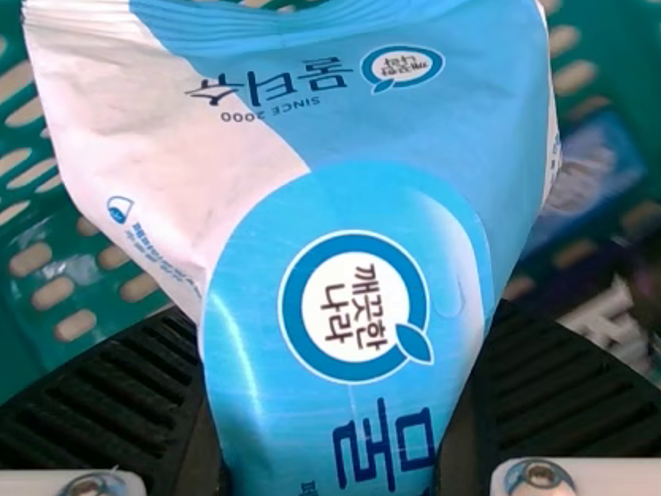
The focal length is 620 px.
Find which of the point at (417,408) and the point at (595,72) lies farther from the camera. The point at (595,72).
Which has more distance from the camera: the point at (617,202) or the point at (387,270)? The point at (617,202).
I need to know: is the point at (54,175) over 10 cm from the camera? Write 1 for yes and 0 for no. 1
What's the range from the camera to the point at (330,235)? 8.4 cm.
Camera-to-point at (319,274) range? 8.4 cm.
